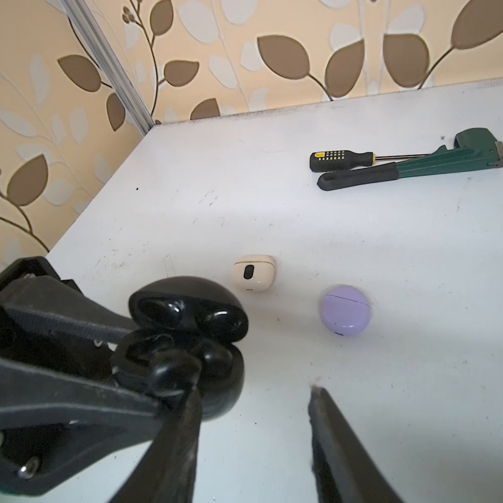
[request] Tell me the horizontal and vertical moves to align the end effector with the screwdriver seen at x=332, y=159. [centimetres] A rough figure will do. Digits only. Count right and up as positive.
[reply] [12, 0]
